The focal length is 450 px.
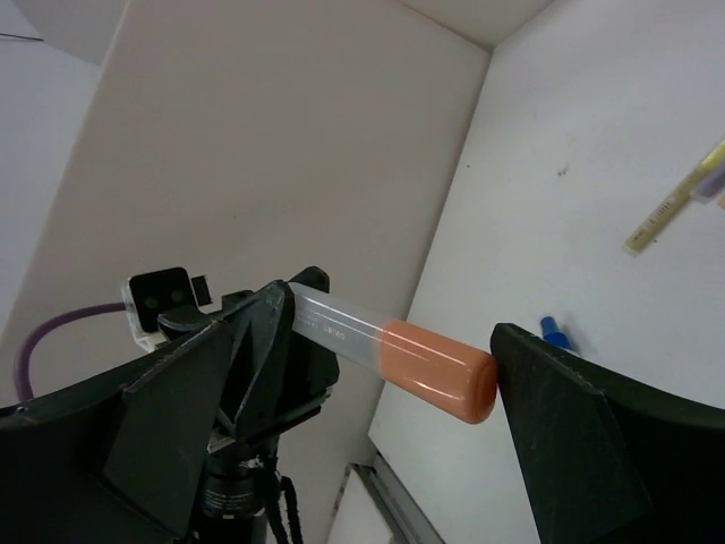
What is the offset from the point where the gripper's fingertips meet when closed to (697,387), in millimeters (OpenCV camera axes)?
(215, 53, 130)

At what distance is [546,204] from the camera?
19.40 inches

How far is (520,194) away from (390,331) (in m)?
0.45

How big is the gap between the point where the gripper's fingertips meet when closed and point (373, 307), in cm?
59.6

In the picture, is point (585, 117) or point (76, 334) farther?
point (76, 334)

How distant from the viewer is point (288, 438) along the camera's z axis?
0.71m

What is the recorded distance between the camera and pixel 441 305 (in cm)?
64.9

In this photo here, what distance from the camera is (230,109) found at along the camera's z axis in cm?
66.4

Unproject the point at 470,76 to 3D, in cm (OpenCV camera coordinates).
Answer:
(19.7, -33.9, 77.8)

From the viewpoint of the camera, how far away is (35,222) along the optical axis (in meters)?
1.39

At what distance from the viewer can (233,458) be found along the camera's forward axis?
0.903 feet

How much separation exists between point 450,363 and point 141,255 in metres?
0.61

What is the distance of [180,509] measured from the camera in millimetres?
111

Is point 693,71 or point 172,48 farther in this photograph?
point 172,48

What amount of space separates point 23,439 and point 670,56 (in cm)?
51.3

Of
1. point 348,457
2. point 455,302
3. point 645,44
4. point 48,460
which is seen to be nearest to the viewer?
point 48,460

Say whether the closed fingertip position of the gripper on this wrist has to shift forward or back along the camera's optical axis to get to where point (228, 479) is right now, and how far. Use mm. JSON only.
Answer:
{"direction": "forward", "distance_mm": 133}

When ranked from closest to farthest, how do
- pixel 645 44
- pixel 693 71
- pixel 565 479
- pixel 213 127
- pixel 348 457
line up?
pixel 565 479
pixel 693 71
pixel 645 44
pixel 213 127
pixel 348 457

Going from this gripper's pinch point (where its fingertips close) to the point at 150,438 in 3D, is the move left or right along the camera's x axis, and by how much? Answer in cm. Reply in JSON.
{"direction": "left", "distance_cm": 4.5}

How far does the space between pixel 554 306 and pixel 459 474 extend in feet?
0.68

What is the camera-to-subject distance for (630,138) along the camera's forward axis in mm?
406

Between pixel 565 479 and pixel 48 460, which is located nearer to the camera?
pixel 48 460

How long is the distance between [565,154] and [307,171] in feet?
1.23

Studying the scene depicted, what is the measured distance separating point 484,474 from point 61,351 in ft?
1.87

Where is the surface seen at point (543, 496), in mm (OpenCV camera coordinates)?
(45, 55, 107)

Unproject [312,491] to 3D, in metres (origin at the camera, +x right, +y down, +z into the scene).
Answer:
(-0.076, 0.361, 0.725)

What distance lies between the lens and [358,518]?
0.65 metres
